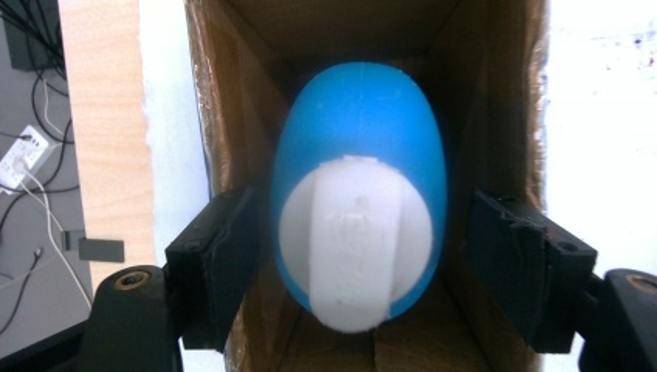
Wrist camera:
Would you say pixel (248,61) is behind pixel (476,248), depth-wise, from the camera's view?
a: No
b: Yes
b: Yes
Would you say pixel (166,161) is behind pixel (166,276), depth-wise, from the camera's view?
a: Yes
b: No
a: Yes
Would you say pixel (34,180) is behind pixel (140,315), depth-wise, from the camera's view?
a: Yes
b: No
a: Yes
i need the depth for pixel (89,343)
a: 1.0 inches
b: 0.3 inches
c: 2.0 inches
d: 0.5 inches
c: 2.0 inches
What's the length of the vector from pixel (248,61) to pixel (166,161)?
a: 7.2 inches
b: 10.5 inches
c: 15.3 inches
a: 7.2 inches
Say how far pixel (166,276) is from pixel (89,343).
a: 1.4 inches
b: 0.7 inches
b: 0.7 inches
